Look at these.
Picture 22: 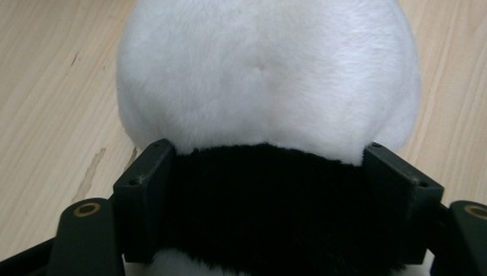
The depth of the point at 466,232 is 2.3 inches.
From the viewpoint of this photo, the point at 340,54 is 3.2 inches away.
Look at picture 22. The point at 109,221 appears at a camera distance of 2.4 inches.
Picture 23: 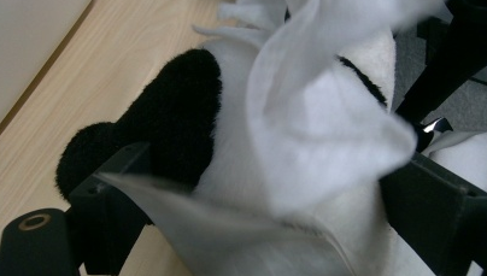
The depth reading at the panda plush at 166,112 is 3.4 inches.
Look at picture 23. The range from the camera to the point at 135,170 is 3.0 inches.
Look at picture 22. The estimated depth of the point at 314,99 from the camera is 3.1 inches.
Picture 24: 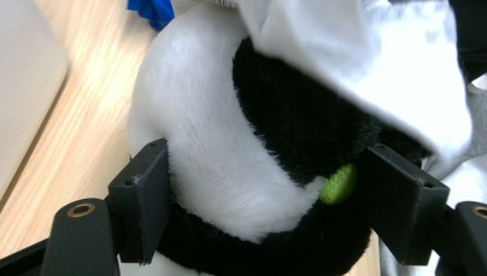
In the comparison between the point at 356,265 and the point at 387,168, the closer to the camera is the point at 387,168.
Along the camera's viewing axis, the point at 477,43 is 12.4 inches out.
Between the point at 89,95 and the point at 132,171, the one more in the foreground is the point at 132,171.
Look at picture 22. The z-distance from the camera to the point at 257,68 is 3.2 inches.
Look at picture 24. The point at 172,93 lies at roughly 4.4 inches from the camera.
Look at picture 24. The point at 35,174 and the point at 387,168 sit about 10.2 inches from each other.
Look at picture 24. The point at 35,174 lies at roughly 8.5 inches from the camera.
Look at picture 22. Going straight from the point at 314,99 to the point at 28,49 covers 9.5 inches.
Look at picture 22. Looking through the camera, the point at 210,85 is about 3.3 inches away.
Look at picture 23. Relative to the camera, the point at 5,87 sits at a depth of 7.9 inches.
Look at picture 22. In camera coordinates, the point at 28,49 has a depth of 8.2 inches.
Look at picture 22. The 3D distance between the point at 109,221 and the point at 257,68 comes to 2.3 inches.
